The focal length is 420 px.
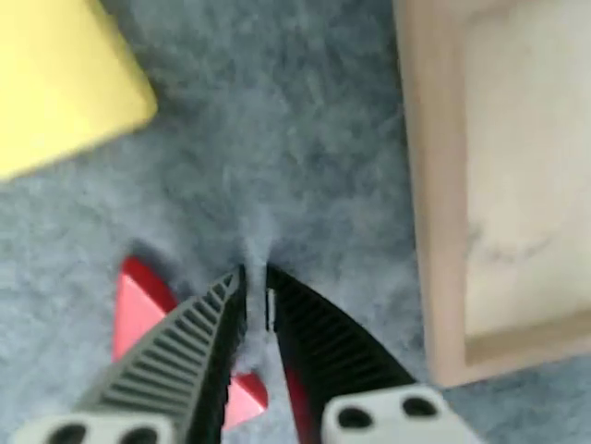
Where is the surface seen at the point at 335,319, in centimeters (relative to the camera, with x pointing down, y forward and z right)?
(2.3, 10.0, 1.0)

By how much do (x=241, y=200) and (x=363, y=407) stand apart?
5.7 cm

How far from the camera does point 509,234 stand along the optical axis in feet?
0.388

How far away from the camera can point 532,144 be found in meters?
0.104

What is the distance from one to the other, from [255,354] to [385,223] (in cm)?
6.3

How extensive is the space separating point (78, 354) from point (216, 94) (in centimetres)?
9.5

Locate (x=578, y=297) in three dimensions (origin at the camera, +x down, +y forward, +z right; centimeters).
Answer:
(2.3, 13.3, 9.0)

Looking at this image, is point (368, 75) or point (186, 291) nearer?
point (368, 75)

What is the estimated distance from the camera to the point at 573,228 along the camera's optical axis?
0.118 metres

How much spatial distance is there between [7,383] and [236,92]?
12.3 cm

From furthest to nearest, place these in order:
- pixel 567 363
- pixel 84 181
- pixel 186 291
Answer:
1. pixel 567 363
2. pixel 186 291
3. pixel 84 181

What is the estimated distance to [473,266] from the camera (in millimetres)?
123

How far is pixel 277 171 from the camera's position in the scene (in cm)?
10.3

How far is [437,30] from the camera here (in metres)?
0.083

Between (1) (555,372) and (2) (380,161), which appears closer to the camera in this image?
(2) (380,161)

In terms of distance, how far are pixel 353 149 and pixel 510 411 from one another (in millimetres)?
137

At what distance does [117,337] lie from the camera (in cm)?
12.1

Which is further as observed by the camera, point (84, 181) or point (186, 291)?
point (186, 291)

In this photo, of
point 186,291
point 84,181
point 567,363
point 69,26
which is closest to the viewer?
point 69,26

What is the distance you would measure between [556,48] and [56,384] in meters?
0.170

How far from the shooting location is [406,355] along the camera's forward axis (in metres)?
0.145

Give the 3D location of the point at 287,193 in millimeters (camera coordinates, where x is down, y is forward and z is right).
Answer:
(-8, 106, -2)

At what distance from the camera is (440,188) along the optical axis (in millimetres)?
102
